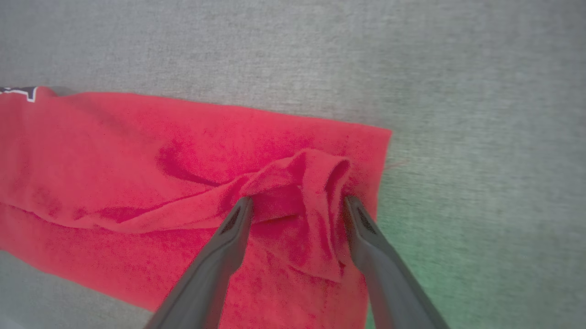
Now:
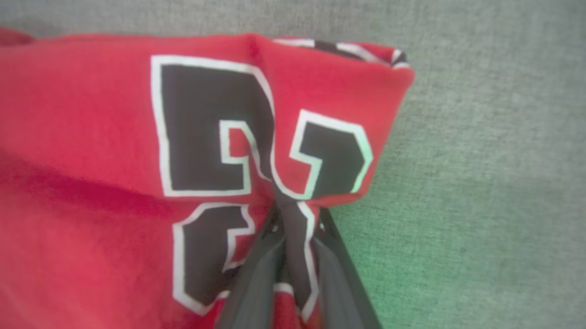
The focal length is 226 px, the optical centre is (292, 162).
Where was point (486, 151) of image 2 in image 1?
[503, 119]
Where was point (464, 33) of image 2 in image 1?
[467, 34]
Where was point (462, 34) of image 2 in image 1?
[465, 34]
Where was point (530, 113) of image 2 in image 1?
[536, 88]
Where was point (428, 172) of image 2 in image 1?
[452, 137]
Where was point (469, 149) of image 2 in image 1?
[487, 118]
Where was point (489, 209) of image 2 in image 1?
[516, 170]
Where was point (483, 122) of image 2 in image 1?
[495, 96]
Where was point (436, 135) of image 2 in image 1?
[455, 108]
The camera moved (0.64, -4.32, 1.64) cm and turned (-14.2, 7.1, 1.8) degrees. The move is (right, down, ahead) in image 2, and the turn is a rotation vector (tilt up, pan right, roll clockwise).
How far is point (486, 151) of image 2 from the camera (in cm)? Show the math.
In image 1: (503, 119)
Lens distortion: too large to triangulate
Depth by eye: about 8.6 cm
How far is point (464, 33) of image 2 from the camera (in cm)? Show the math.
In image 1: (467, 34)
Lens distortion: small
Without the rotation = (467, 34) rotated by (14.2, -7.1, -1.8) degrees = (449, -43)
Parallax in y = -43 - 33 = -76 px
Pixels from centre = -43 - 162 = -205 px
Depth = (focal length * move down - pixels from centre * move ahead) / parallax = (226 * (-4.32) - (-205) * 1.64) / (-76) = (-976.32 - (-336.2)) / (-76) = -640.12 / (-76) = 8.4 cm
